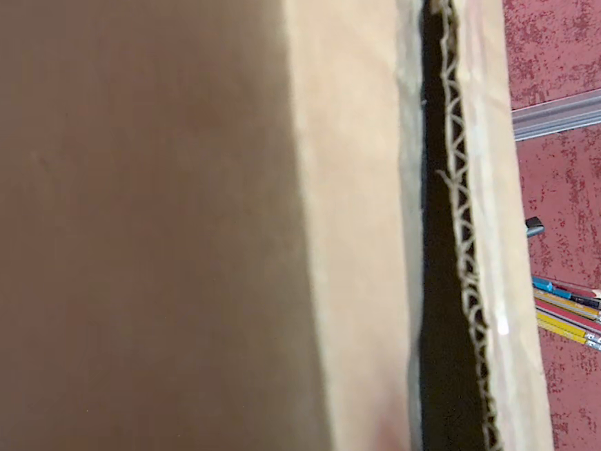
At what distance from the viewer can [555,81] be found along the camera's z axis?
74.7 centimetres

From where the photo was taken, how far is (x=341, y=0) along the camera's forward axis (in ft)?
0.200

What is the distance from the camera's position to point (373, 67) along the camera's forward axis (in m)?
0.068

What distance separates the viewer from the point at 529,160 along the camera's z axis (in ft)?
2.640

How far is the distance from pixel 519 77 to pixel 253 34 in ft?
2.490

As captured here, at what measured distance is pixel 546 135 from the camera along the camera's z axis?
80.5 centimetres

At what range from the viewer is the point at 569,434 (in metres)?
0.663

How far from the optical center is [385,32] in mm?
72

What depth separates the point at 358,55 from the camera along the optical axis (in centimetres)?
6.5

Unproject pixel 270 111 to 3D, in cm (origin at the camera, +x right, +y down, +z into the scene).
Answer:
(-0.4, -1.1, 5.2)

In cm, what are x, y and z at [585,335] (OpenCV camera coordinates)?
(22.0, 8.4, 43.4)

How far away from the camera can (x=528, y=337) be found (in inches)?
4.26

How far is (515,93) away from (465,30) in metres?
0.736

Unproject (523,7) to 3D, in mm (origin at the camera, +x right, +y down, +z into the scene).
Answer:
(242, -230, 621)
